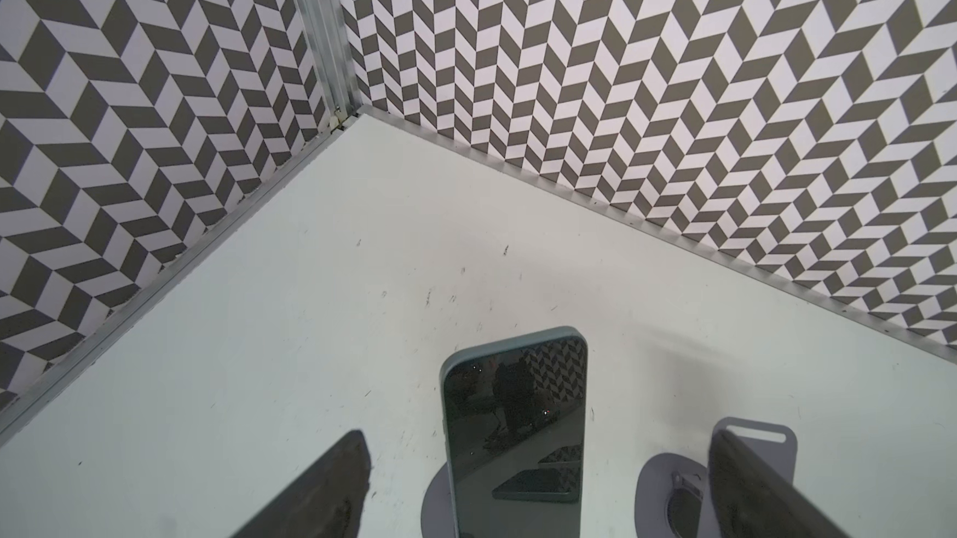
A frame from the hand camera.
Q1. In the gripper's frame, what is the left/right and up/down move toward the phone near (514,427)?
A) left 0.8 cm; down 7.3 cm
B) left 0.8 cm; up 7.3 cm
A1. A

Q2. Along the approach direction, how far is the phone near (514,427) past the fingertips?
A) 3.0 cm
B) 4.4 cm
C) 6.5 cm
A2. C

